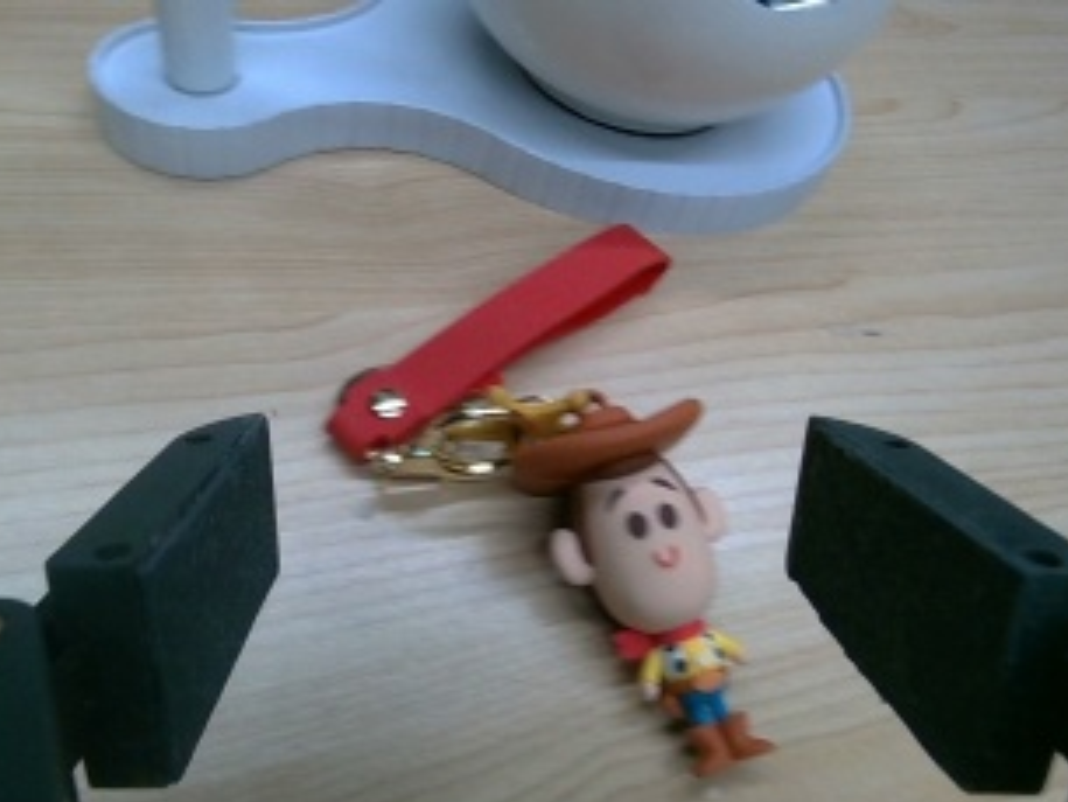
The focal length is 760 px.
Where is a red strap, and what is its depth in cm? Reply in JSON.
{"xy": [607, 271], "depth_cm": 19.5}
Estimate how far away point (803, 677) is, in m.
0.156
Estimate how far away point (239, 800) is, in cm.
12.6
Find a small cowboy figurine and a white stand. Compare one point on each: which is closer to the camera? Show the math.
Small cowboy figurine: pixel (635, 551), depth ≈ 14.1 cm
White stand: pixel (386, 75), depth ≈ 22.8 cm
Comparison: 14.1 < 22.8
Closer: small cowboy figurine
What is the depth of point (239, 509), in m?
0.088
